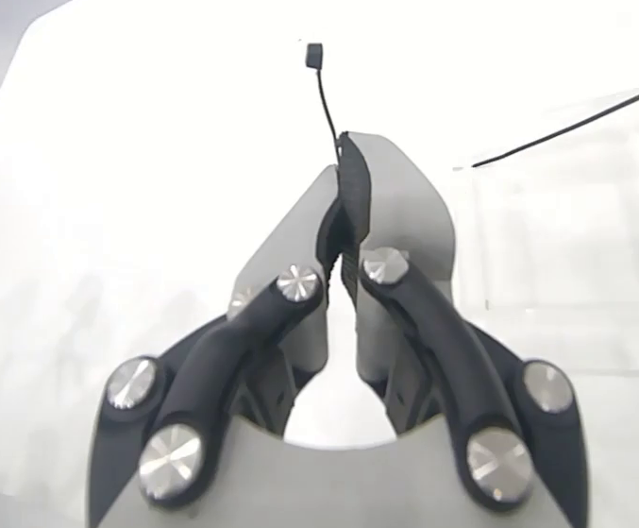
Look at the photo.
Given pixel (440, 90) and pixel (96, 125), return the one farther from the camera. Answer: pixel (96, 125)
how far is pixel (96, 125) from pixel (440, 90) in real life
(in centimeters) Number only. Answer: 39.8
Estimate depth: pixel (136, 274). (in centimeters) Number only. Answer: 38.7
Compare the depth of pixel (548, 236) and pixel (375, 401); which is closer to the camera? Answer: pixel (548, 236)
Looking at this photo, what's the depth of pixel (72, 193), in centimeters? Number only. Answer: 46.9
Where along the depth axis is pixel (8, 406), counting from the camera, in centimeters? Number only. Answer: 43.7
